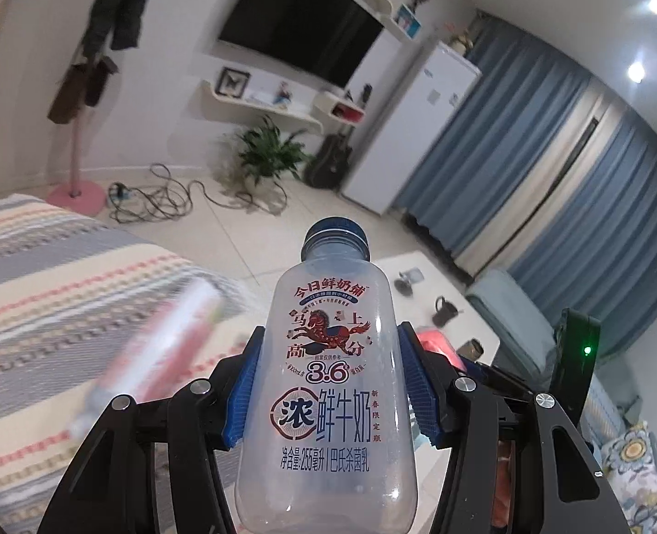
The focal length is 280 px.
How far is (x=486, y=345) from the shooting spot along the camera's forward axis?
1.129 metres

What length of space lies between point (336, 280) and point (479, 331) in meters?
1.316

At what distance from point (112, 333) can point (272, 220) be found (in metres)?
1.637

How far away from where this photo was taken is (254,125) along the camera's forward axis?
1708 mm

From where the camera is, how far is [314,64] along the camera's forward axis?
1515 millimetres

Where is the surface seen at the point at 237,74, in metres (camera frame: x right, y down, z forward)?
(-0.541, -1.116, 1.314)

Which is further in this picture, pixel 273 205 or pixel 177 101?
pixel 273 205

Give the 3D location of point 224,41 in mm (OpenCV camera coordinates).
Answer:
(-557, -1182, 1064)

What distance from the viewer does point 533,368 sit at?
1.216 m

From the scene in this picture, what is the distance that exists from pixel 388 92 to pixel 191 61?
177.4cm

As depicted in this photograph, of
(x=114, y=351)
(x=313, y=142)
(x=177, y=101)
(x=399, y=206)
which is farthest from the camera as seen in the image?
(x=399, y=206)

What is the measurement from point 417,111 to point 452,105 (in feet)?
1.029

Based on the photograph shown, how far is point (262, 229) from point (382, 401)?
1630 millimetres

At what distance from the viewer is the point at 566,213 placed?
5.780 feet

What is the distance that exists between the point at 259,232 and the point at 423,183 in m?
1.765

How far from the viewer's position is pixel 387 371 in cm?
9.0

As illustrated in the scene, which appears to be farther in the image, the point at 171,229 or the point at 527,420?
the point at 171,229

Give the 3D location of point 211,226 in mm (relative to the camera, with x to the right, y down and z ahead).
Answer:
(-634, -217, 1433)

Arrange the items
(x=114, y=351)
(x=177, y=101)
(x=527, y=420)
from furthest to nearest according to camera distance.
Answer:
(x=177, y=101), (x=114, y=351), (x=527, y=420)

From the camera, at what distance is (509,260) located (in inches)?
84.83

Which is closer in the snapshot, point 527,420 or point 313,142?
point 527,420

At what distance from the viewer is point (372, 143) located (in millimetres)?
2235

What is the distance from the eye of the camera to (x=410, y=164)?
2.286m
